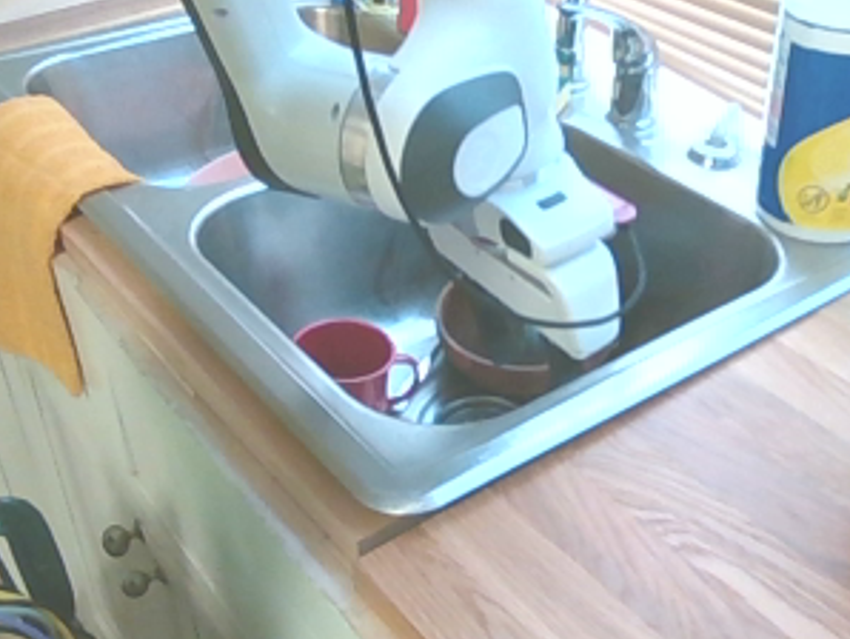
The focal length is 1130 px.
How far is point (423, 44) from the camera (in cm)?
65.2
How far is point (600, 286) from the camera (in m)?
0.747
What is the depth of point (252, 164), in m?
0.697
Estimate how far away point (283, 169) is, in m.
0.687
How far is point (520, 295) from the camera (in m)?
0.809
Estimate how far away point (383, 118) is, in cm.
63.7
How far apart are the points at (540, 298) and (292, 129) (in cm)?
21.3
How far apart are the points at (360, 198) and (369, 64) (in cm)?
7.8
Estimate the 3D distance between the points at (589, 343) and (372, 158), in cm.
20.7
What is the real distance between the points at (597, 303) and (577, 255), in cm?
3.6
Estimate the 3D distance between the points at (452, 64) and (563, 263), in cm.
15.7
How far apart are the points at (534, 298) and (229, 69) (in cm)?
26.1
